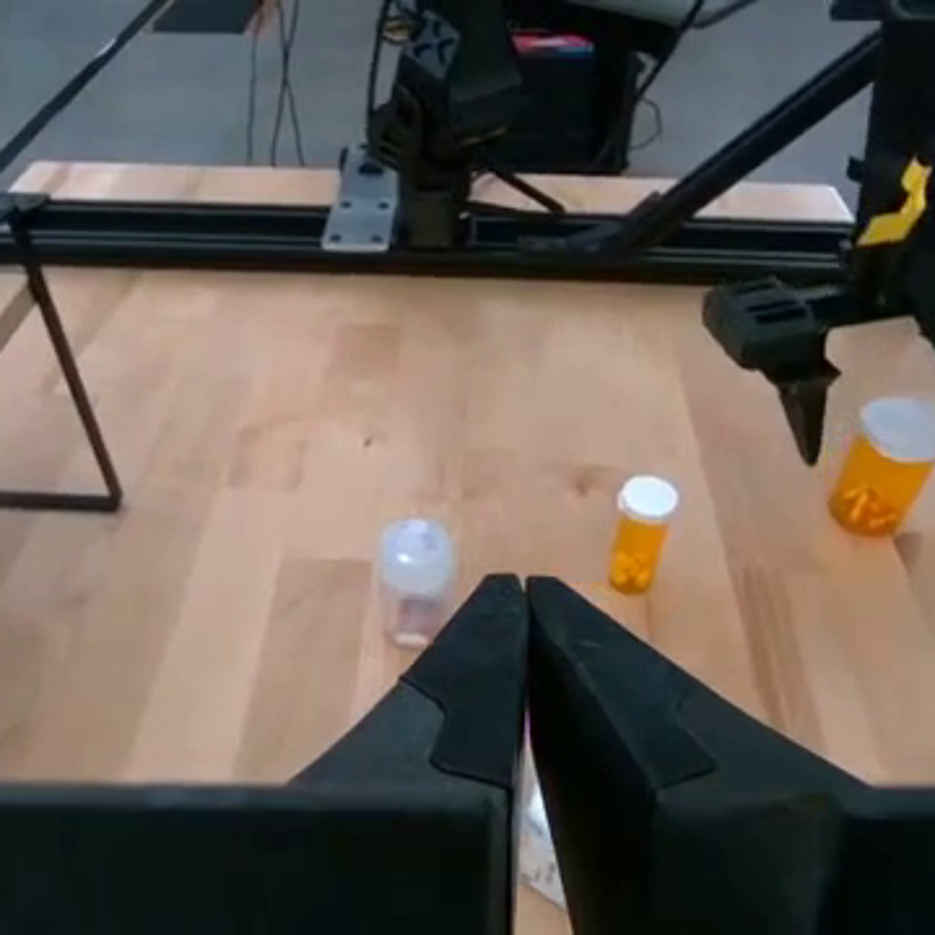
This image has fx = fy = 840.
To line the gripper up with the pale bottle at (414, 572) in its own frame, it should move 2.3cm to the left and 11.2cm down.
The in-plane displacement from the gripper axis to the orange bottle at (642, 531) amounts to 8.3cm to the right and 10.3cm down.
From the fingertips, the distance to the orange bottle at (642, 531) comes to 29.7cm.
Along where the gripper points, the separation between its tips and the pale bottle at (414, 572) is 23.9cm.
